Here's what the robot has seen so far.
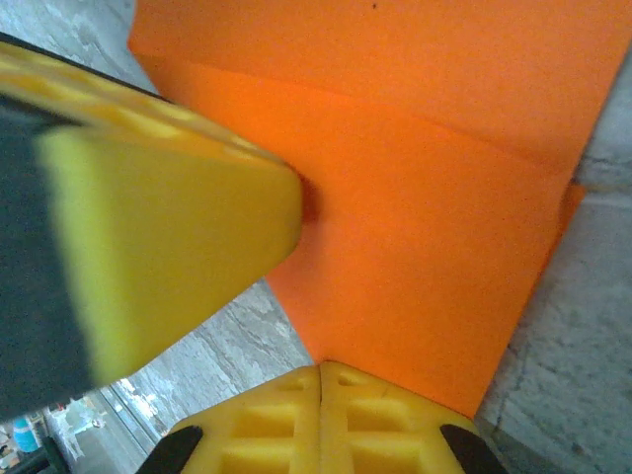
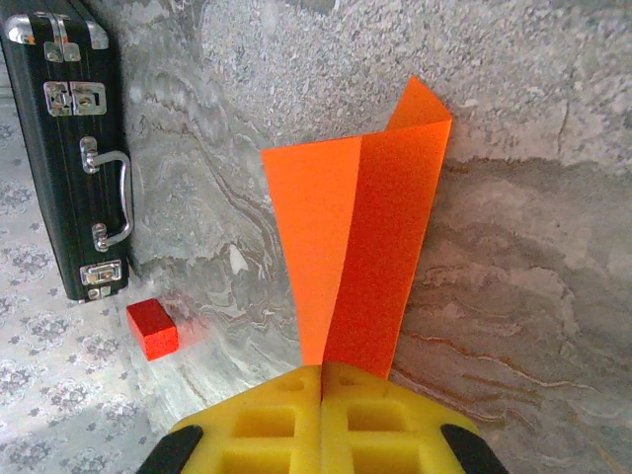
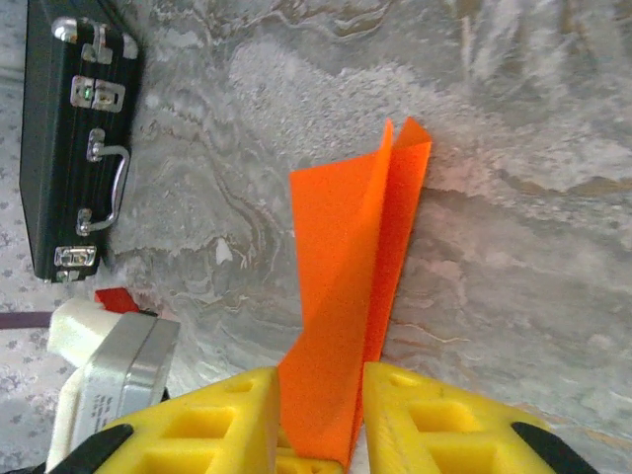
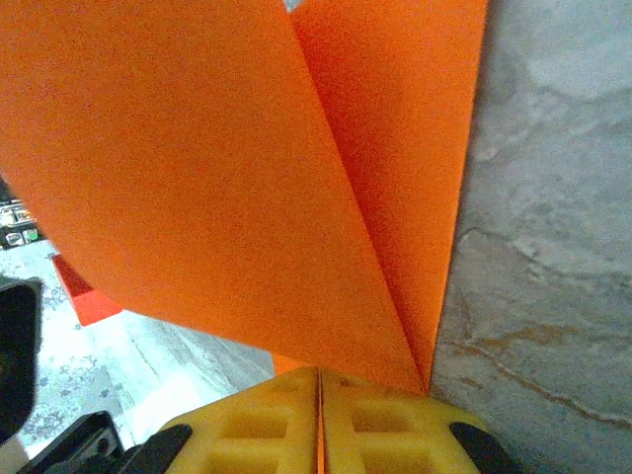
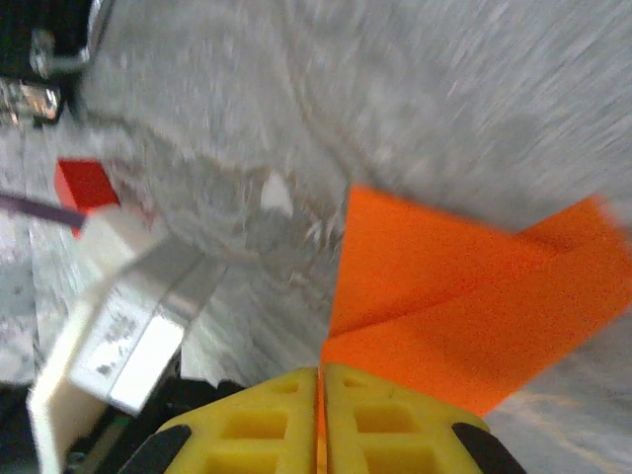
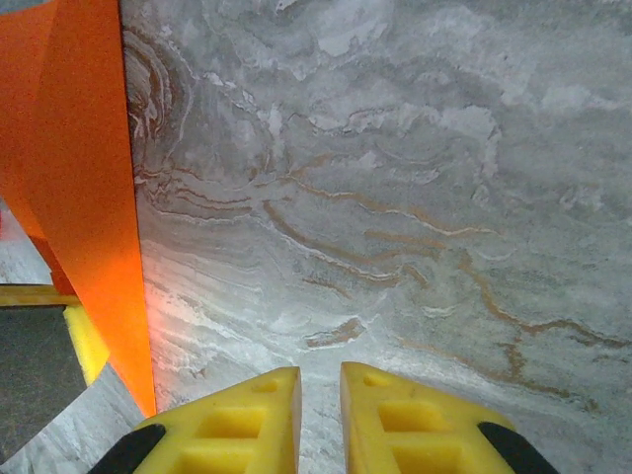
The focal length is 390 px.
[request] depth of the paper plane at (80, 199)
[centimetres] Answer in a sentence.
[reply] Along the camera's viewing axis, the paper plane at (80, 199) is 15.7 cm out.
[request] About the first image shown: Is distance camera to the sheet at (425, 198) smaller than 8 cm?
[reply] yes
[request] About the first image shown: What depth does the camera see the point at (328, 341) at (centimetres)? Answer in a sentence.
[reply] The point at (328, 341) appears at a camera distance of 8.7 cm.
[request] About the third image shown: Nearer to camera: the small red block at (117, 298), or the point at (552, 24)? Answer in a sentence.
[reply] Between the small red block at (117, 298) and the point at (552, 24), the one more in the foreground is the point at (552, 24).
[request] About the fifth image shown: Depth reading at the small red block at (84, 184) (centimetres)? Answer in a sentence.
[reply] From where the picture was taken, the small red block at (84, 184) is about 28.9 cm away.
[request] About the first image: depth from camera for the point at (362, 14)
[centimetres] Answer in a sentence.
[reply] The photo places the point at (362, 14) at a depth of 5.8 cm.
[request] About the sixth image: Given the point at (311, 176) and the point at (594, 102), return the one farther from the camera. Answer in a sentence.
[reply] Between the point at (311, 176) and the point at (594, 102), the one lying at greater depth is the point at (311, 176).
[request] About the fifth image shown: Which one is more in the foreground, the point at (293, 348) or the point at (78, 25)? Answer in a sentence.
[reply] From the camera's viewpoint, the closer of the point at (293, 348) and the point at (78, 25) is the point at (293, 348).
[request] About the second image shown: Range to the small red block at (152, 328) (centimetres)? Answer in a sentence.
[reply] The distance from the camera to the small red block at (152, 328) is 36.1 cm.
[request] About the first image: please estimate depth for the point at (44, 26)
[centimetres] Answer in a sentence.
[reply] Seen from the camera, the point at (44, 26) lies at a depth of 14.3 cm.
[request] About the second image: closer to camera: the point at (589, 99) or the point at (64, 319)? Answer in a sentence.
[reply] For the point at (589, 99) versus the point at (64, 319), closer to the camera is the point at (589, 99).
